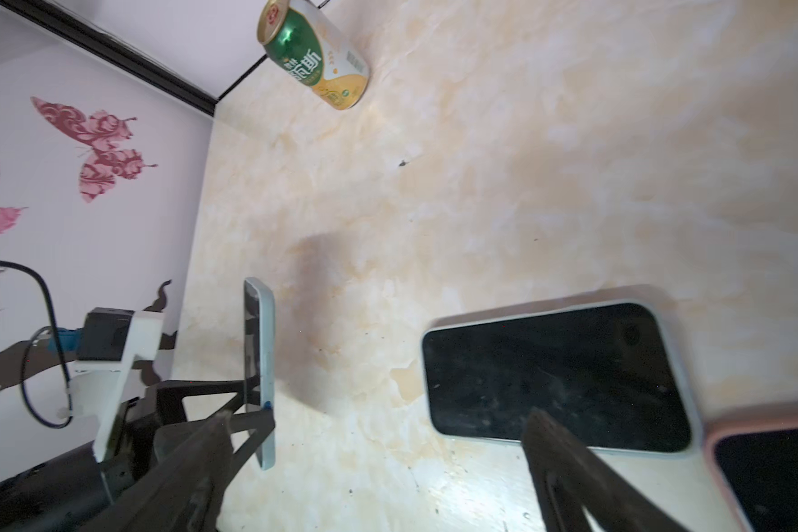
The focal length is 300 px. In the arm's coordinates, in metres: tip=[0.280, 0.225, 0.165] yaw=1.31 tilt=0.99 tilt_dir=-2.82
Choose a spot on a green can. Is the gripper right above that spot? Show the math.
Green can: pixel (304, 43)
Going straight down, the gripper lands at: (511, 393)
Offset right in the picture ≈ -0.127 m
Offset up in the picture ≈ 0.294 m
Picture right, in the arm's axes = (cos(yaw), sin(yaw)) = (cos(1.31), sin(1.31)) = (0.258, 0.966)
Picture up, in the arm's axes = (-sin(yaw), cos(yaw)) = (-0.966, 0.258)
Move = offset right × picture right + offset up × picture up = -0.127 × (0.258, 0.966) + 0.294 × (-0.966, 0.258) = (-0.317, -0.047) m
Goal = tip + move = (0.280, 0.225) + (-0.317, -0.047) = (-0.037, 0.178) m
Distance to move = √((-0.317)² + (-0.047)²) = 0.320 m
Lined up (within 0.02 m)? 0.320 ≥ 0.02, so no
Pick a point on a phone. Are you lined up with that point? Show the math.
Phone: pixel (583, 363)
Going straight down, the gripper lands at: (511, 393)
Offset right in the picture ≈ 0.043 m
Offset up in the picture ≈ 0.018 m
Picture right, in the arm's axes = (cos(yaw), sin(yaw)) = (cos(1.31), sin(1.31)) = (0.258, 0.966)
Picture up, in the arm's axes = (-sin(yaw), cos(yaw)) = (-0.966, 0.258)
Move = offset right × picture right + offset up × picture up = 0.043 × (0.258, 0.966) + 0.018 × (-0.966, 0.258) = (-0.006, 0.046) m
Goal = tip + move = (0.280, 0.225) + (-0.006, 0.046) = (0.274, 0.271) m
Distance to move = √((-0.006)² + 0.046²) = 0.046 m
Lined up (within 0.02 m)? 0.046 ≥ 0.02, so no
